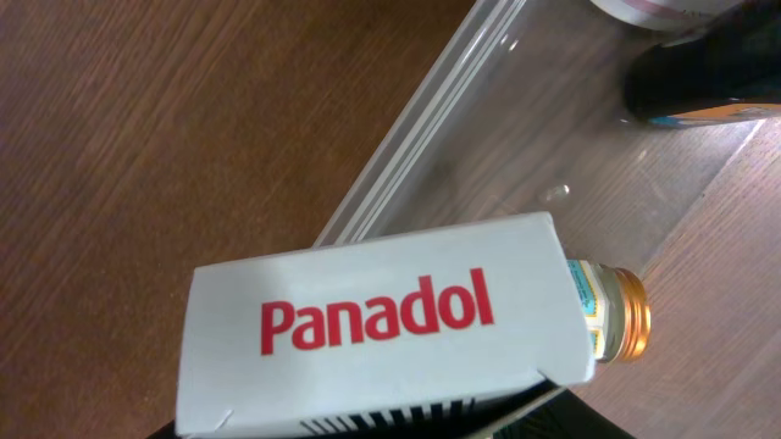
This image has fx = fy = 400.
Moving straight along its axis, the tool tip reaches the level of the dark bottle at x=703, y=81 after 6.3 cm.
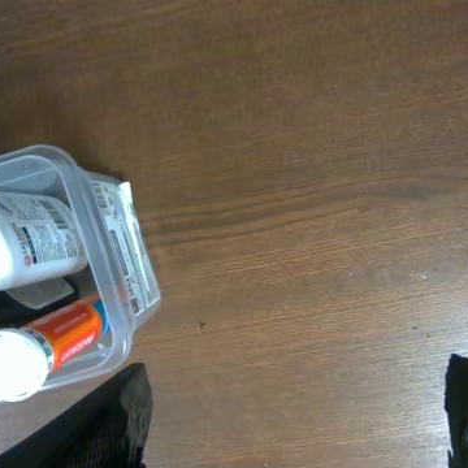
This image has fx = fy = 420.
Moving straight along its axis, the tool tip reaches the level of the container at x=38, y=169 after 15.7 cm.
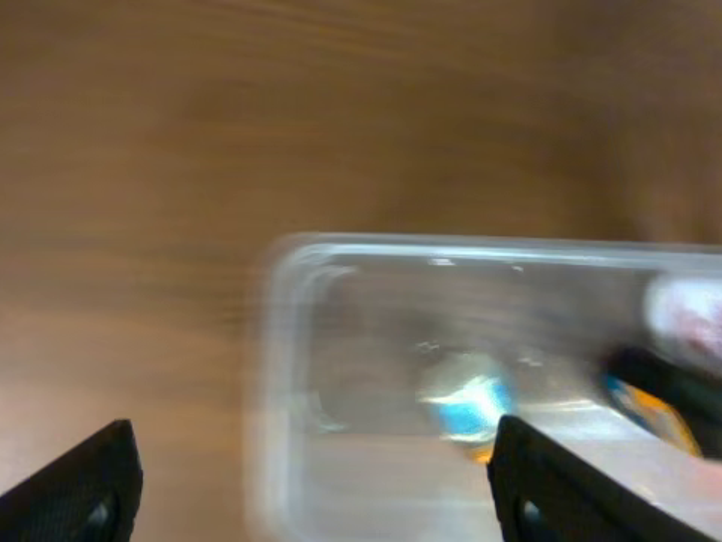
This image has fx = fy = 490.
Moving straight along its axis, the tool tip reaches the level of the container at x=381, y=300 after 18.8 cm.
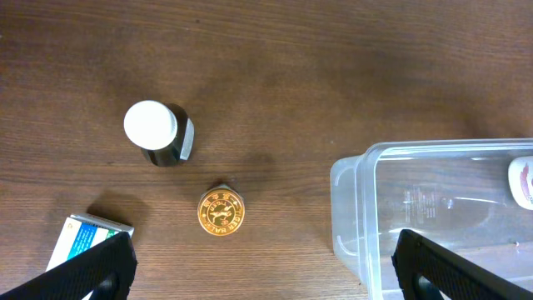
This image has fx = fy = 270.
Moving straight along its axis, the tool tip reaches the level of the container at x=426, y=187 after 19.8 cm.
